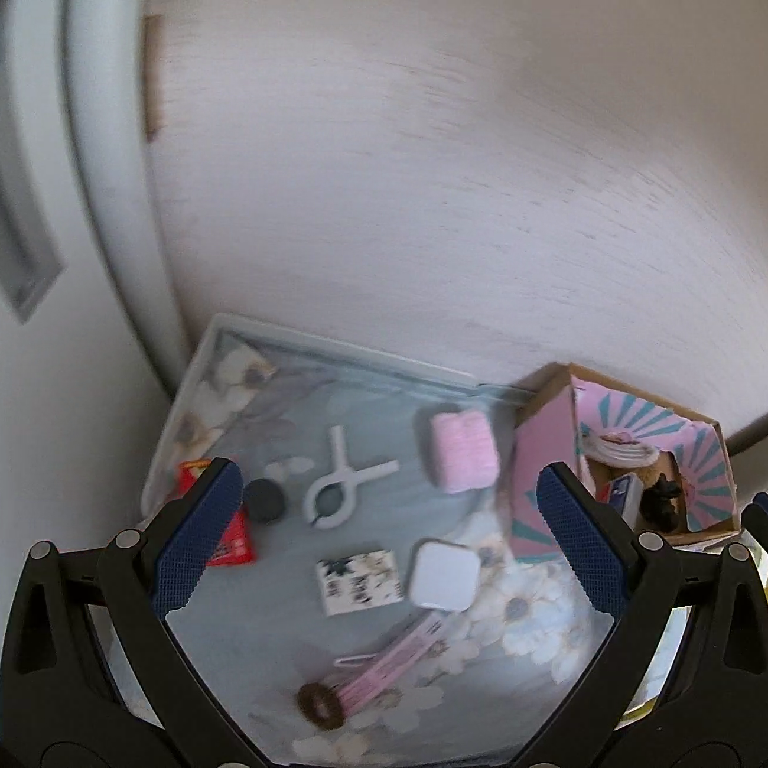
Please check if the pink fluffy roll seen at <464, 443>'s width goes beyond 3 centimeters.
yep

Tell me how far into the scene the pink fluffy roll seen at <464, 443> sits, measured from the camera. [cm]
33.5 centimeters

